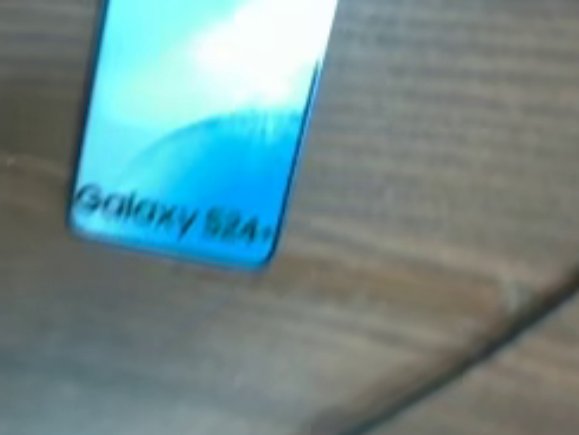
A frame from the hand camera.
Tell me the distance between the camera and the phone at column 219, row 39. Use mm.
Approx. 256mm
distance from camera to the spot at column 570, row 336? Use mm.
Approx. 313mm
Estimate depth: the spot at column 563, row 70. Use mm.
Approx. 289mm
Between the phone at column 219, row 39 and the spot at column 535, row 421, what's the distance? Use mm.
Approx. 193mm
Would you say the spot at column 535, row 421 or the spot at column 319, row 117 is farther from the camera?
The spot at column 535, row 421
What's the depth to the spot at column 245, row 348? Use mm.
Approx. 292mm
